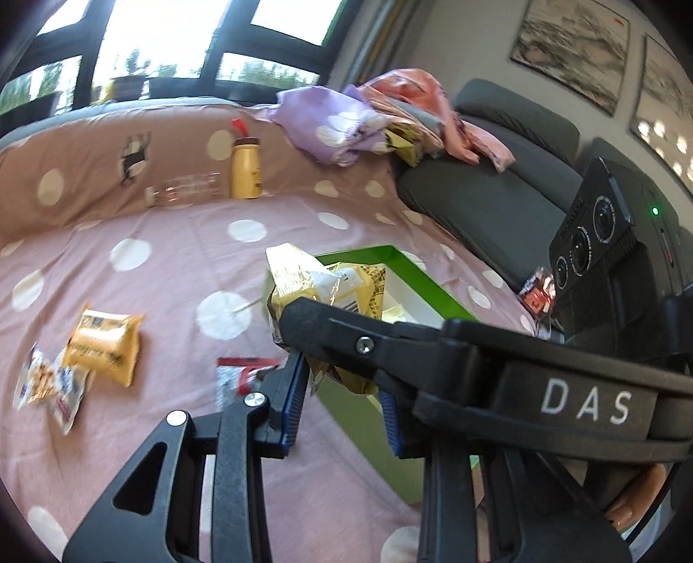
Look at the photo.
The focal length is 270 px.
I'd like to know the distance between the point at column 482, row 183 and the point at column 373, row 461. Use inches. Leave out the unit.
32.7
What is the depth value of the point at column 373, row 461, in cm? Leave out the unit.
19.9
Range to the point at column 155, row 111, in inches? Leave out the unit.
13.7
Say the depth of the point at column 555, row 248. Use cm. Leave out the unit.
11.9
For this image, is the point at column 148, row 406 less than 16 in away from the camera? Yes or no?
Yes
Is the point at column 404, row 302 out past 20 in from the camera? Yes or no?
No
